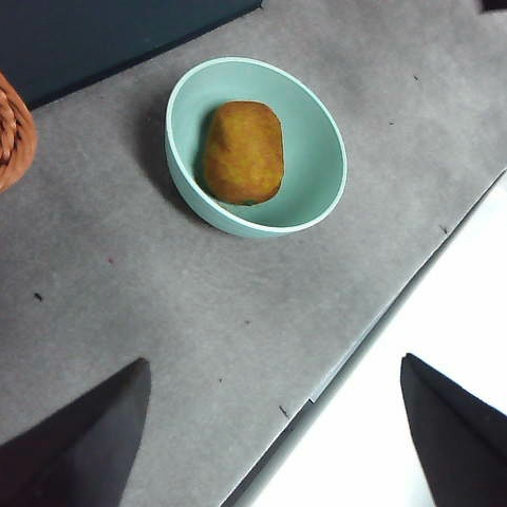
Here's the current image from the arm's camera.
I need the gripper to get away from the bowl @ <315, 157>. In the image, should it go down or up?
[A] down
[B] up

[A] down

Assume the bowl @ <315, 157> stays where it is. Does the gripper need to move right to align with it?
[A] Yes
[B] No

[A] Yes

